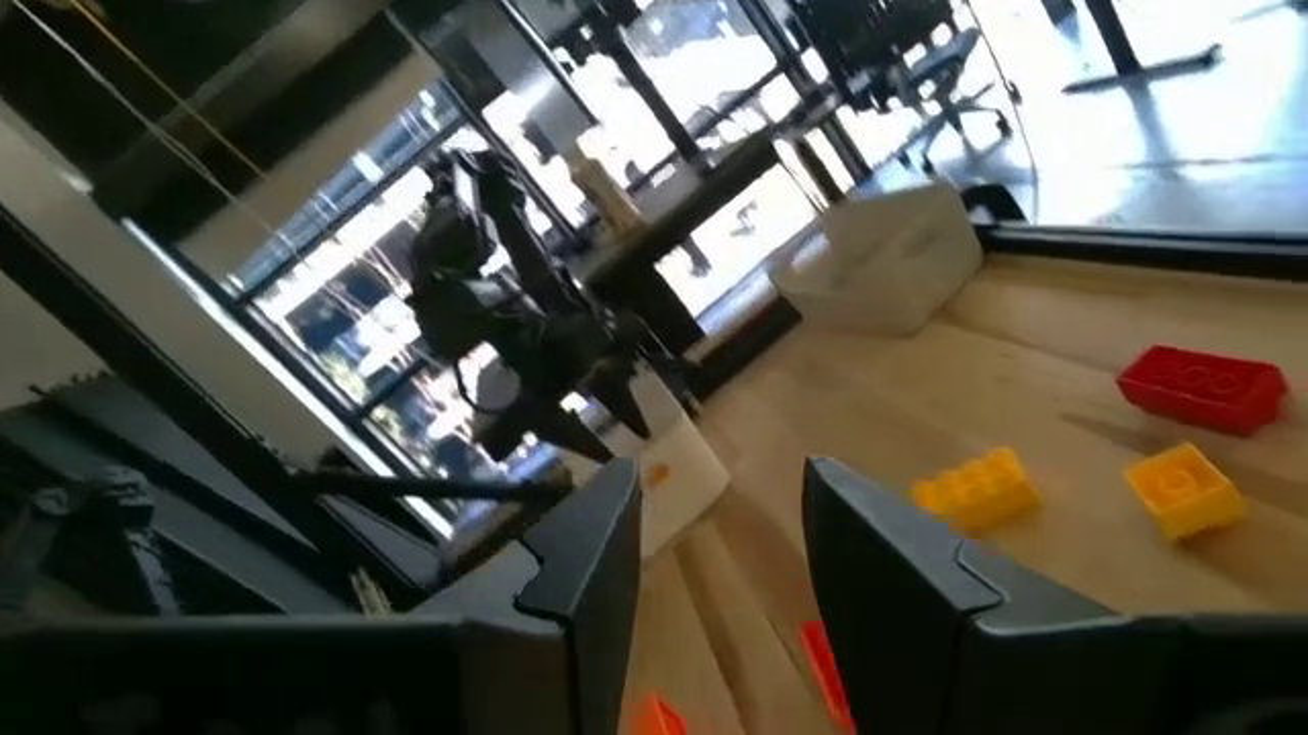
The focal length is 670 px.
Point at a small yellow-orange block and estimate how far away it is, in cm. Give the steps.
Location: (1188, 493)
Edge pixels: (1150, 515), (1218, 470)
Size in pixels = √((1218 − 1150)² + (515 − 470)²) = 82 px
Actual size ≈ 3.6 cm
Distance from the camera = focal length × actual size ÷ size in pixels = 670 × 3.6 ÷ 82 = 29.4 cm
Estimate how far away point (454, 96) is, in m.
3.12
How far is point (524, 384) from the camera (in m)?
0.55
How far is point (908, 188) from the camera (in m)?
0.65
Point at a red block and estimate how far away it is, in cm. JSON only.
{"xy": [1215, 390], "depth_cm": 32.7}
